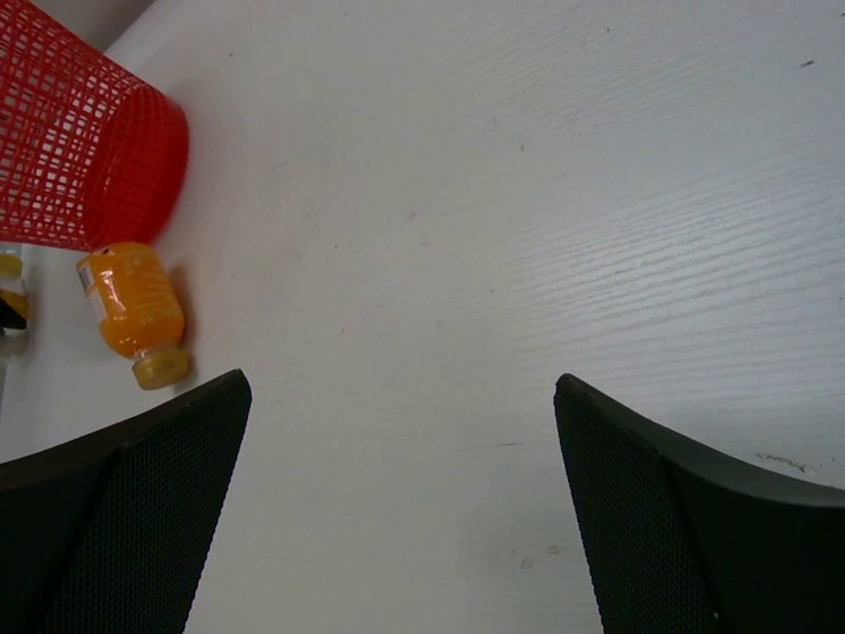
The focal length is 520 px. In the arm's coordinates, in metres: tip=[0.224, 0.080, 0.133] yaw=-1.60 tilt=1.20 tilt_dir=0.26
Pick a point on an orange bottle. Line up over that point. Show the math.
Orange bottle: at (127, 287)
Where the gripper would land: (559, 404)
Offset right in the picture ≈ -0.325 m
Offset up in the picture ≈ 0.100 m
Picture right, in the arm's axes = (cos(yaw), sin(yaw)) = (cos(-1.60), sin(-1.60)) = (-0.029, -1.000)
Picture up, in the arm's axes = (-sin(yaw), cos(yaw)) = (1.000, -0.029)
Move = offset right × picture right + offset up × picture up = -0.325 × (-0.029, -1.000) + 0.100 × (1.000, -0.029) = (0.109, 0.322) m
Target = tip + move = (0.224, 0.080) + (0.109, 0.322) = (0.333, 0.402) m
Distance to move = √(0.109² + 0.322²) = 0.340 m
Lined up before the move (within 0.02 m)? 0.340 ≥ 0.02, so no
